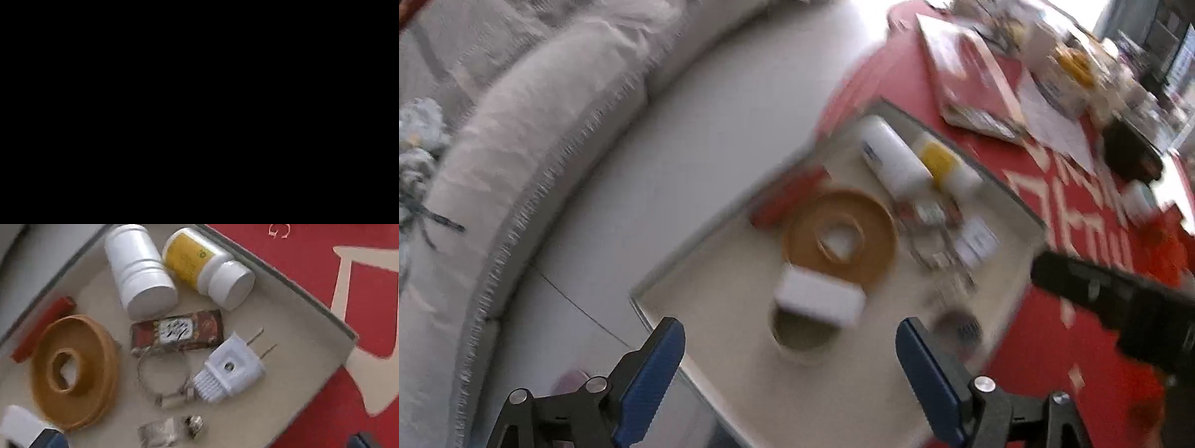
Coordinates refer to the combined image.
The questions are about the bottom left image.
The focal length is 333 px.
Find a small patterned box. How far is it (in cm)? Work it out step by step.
Location: (178, 331)
Edges: (131, 338), (223, 327)
Size in the image = √((223 - 131)² + (338 - 327)²) = 93 px
Actual size ≈ 6.5 cm
Depth = focal length · actual size / size in the image = 333 · 6.5 / 93 = 23.3 cm
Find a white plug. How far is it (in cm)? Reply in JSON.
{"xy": [232, 370], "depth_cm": 20.0}
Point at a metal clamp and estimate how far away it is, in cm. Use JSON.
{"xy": [161, 384], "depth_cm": 22.6}
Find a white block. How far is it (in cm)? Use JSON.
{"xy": [22, 427], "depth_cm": 19.5}
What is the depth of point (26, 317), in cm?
24.7
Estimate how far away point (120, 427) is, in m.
0.222
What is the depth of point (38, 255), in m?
0.953
